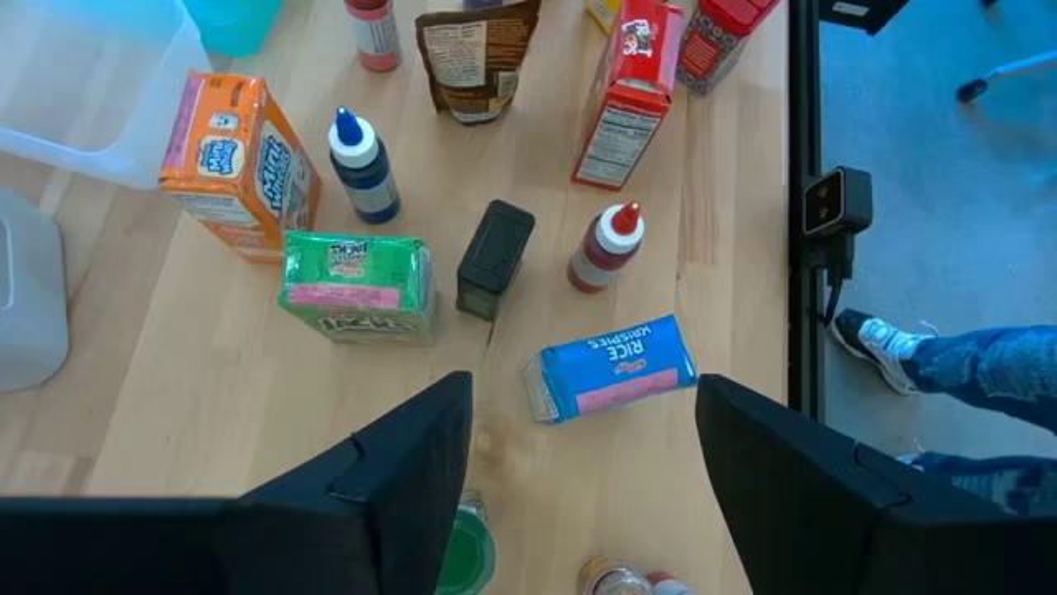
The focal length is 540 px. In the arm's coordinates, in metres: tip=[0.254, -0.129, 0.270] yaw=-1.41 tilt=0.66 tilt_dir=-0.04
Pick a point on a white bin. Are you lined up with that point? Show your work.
White bin: pixel (35, 337)
Where the gripper would land if lowered straight down: (488, 447)
Gap right in the picture ≈ -0.282 m
Gap up in the picture ≈ 0.063 m
Picture right, in the arm's axes = (cos(yaw), sin(yaw)) = (cos(-1.41), sin(-1.41)) = (0.160, -0.987)
Picture up, in the arm's axes = (-sin(yaw), cos(yaw)) = (0.987, 0.160)
Move = gap right × picture right + gap up × picture up = -0.282 × (0.160, -0.987) + 0.063 × (0.987, 0.160) = (0.017, 0.288) m
Target = tip + move = (0.254, -0.129) + (0.017, 0.288) = (0.271, 0.159) m
Length of the move = √(0.017² + 0.288²) = 0.289 m
Lined up (within 0.02 m)? 0.289 ≥ 0.02, so no
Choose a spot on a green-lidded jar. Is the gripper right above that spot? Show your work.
Green-lidded jar: pixel (468, 569)
Where the gripper would land if lowered straight down: (488, 447)
Gap right in the picture ≈ -0.016 m
Gap up in the picture ≈ -0.060 m
Picture right, in the arm's axes = (cos(yaw), sin(yaw)) = (cos(-1.41), sin(-1.41)) = (0.160, -0.987)
Picture up, in the arm's axes = (-sin(yaw), cos(yaw)) = (0.987, 0.160)
Move = gap right × picture right + gap up × picture up = -0.016 × (0.160, -0.987) + (-0.060) × (0.987, 0.160) = (-0.062, 0.006) m
Target = tip + move = (0.254, -0.129) + (-0.062, 0.006) = (0.192, -0.123) m
Length of the move = √((-0.062)² + 0.006²) = 0.062 m
Lined up (within 0.02 m)? 0.062 ≥ 0.02, so no
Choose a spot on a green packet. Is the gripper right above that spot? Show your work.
Green packet: pixel (357, 278)
Where the gripper would land if lowered straight down: (488, 447)
Gap right in the picture ≈ -0.076 m
Gap up in the picture ≈ 0.077 m
Picture right, in the arm's axes = (cos(yaw), sin(yaw)) = (cos(-1.41), sin(-1.41)) = (0.160, -0.987)
Picture up, in the arm's axes = (-sin(yaw), cos(yaw)) = (0.987, 0.160)
Move = gap right × picture right + gap up × picture up = -0.076 × (0.160, -0.987) + 0.077 × (0.987, 0.160) = (0.064, 0.087) m
Target = tip + move = (0.254, -0.129) + (0.064, 0.087) = (0.318, -0.042) m
Length of the move = √(0.064² + 0.087²) = 0.108 m
Lined up (within 0.02 m)? 0.108 ≥ 0.02, so no
